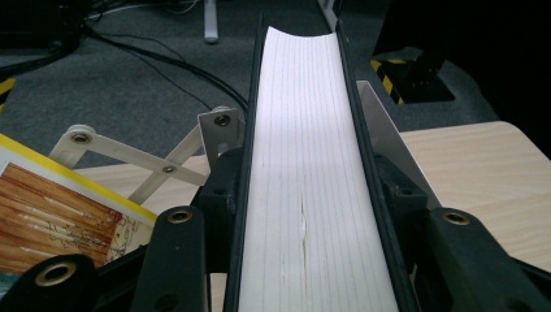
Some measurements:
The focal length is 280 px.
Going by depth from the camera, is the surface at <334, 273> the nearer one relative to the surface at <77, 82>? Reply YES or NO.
YES
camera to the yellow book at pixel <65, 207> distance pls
159 mm
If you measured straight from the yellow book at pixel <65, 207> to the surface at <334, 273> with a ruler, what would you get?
161 mm
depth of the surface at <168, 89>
1257 mm
